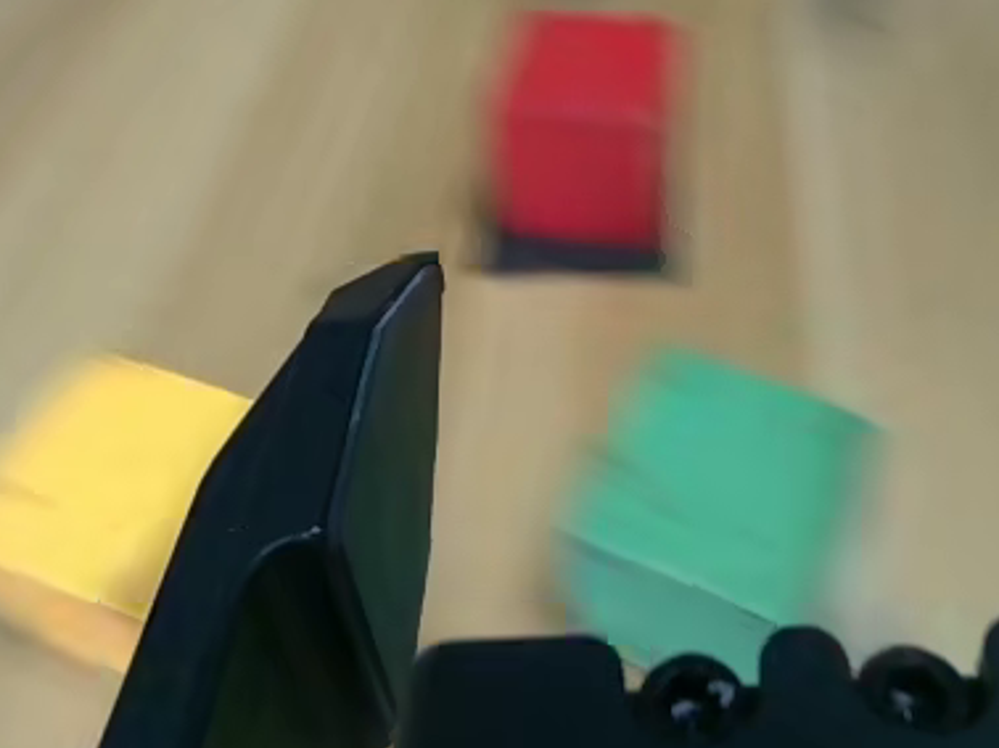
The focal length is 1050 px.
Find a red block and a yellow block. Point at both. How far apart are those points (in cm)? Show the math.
Red block: pixel (582, 114), depth ≈ 23.3 cm
Yellow block: pixel (64, 524), depth ≈ 15.8 cm
Gap in the image plane ≈ 10.4 cm
Depth gap = 23.3 − 15.8 = 7.5 cm
Distance = √(gap in the image plane² + depth gap²) = √(10.4² + 7.5²) = 12.8 cm
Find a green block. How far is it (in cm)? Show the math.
Location: (704, 524)
Opposite edges: (585, 478), (828, 567)
Span in the image = √((828 − 585)² + (567 − 478)²) = 259 px
Physical span ≈ 3.9 cm
Distance = focal length × physical span ÷ span in the image = 1050 × 3.9 ÷ 259 = 15.8 cm
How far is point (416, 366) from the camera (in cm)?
11.1
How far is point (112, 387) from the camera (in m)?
0.176
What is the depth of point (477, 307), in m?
0.239
